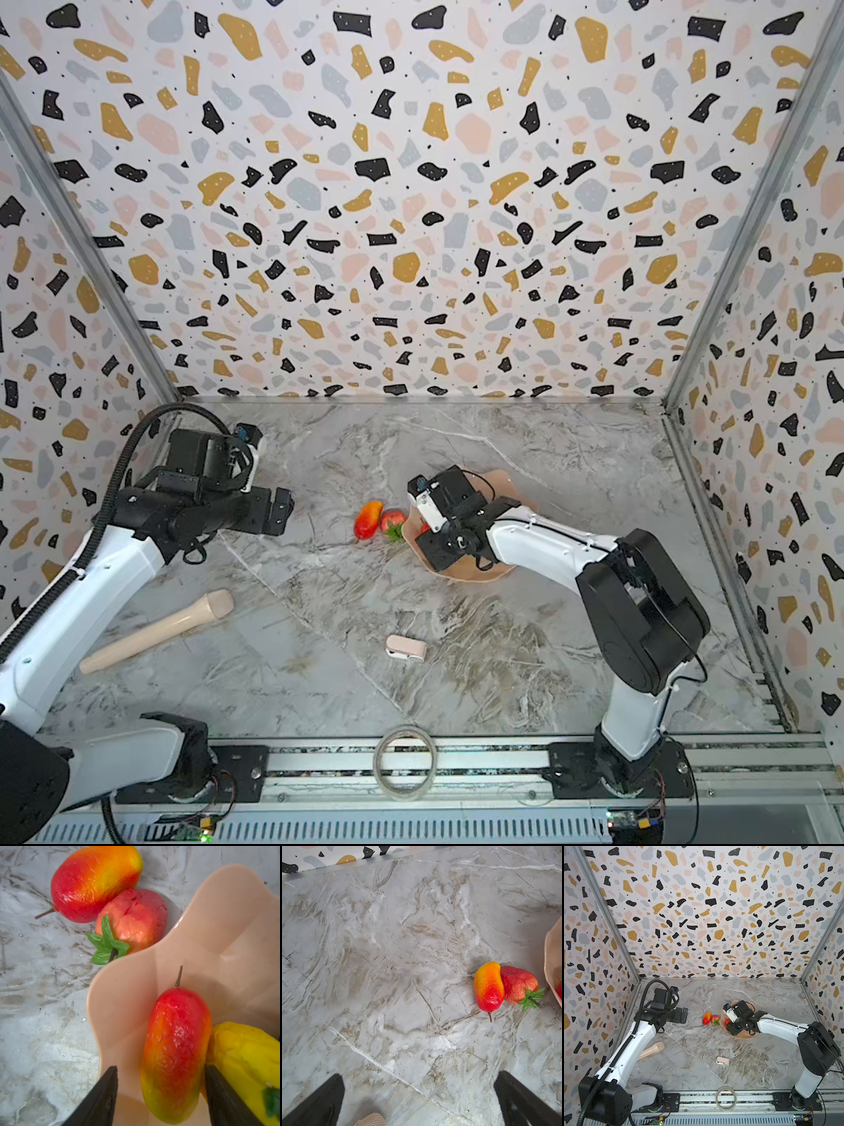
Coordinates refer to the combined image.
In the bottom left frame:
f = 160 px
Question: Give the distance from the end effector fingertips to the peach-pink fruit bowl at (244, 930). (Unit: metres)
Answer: 0.112

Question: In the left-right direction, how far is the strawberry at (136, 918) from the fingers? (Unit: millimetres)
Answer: 20 left

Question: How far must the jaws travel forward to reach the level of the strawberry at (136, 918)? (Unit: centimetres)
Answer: 5.7

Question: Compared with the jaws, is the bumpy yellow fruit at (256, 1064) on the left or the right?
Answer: right

